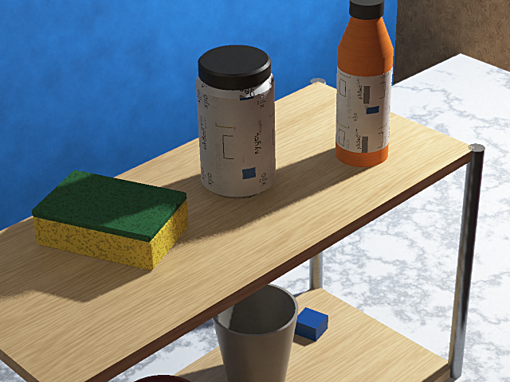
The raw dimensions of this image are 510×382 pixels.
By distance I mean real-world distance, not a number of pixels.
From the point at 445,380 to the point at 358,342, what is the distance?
0.336 ft

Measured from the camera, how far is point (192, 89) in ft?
5.388

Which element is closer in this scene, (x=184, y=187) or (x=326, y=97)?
(x=184, y=187)

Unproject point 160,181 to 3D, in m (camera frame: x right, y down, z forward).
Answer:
(-0.085, -0.008, 0.969)

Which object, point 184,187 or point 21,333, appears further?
point 184,187

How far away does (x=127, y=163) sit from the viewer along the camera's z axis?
1609 millimetres

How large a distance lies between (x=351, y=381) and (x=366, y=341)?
6.8 centimetres

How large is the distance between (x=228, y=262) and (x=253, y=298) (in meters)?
0.279

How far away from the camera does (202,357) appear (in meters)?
1.169

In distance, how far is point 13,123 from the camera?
1441 millimetres

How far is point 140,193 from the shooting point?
2.914 feet

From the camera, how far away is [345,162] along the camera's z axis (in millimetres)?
988

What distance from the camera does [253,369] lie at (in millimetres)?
1089

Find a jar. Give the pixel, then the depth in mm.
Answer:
[236, 121], 895 mm

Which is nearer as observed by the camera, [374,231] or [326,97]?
[326,97]

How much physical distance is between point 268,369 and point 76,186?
0.312 metres

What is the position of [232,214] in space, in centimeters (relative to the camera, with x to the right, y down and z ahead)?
(-1.9, 2.0, 92.1)

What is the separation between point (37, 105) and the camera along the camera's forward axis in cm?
145.6

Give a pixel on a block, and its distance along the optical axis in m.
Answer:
[311, 324], 1.184 m
